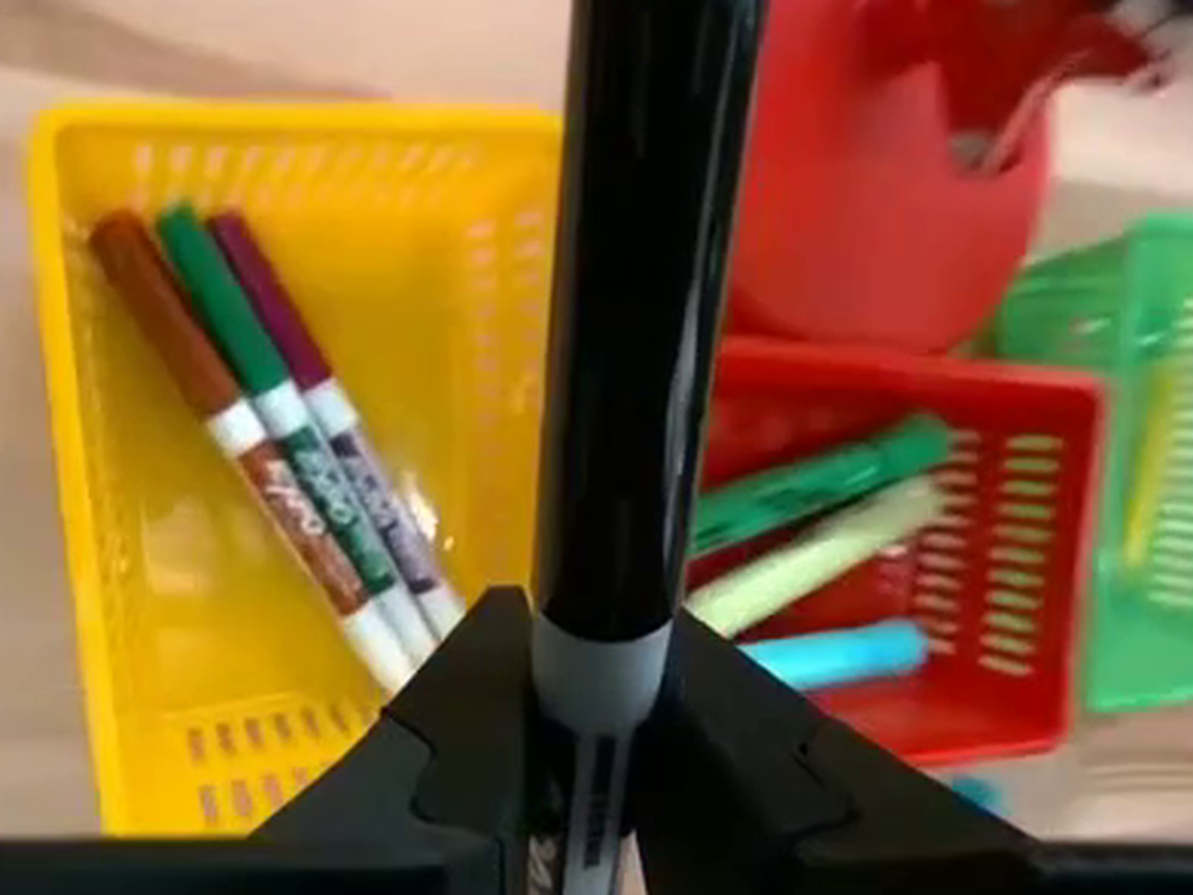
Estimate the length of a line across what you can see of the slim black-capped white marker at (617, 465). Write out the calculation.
Actual size ≈ 1.1 cm
Edge pixels: (541, 458), (696, 473)
Apparent size = √((696 - 541)² + (473 - 458)²) = 156 px
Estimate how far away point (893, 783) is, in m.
0.065
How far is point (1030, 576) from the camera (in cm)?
30.4
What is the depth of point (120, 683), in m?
0.205
